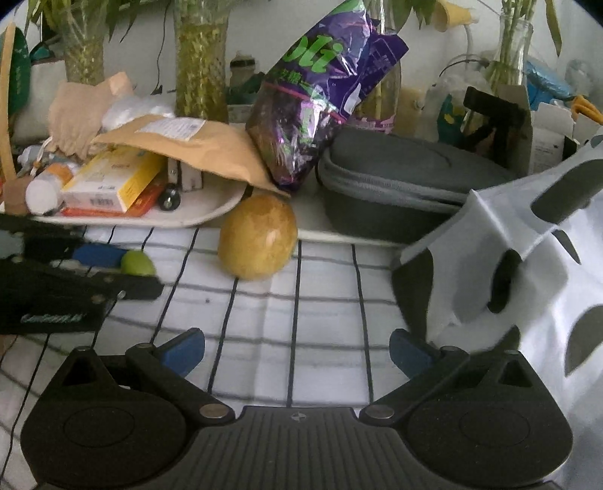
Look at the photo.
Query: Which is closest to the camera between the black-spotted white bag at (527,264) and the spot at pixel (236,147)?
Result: It looks like the black-spotted white bag at (527,264) is nearer.
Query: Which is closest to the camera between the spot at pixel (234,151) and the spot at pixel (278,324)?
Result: It looks like the spot at pixel (278,324) is nearer.
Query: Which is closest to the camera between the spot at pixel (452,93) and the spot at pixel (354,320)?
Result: It looks like the spot at pixel (354,320) is nearer.
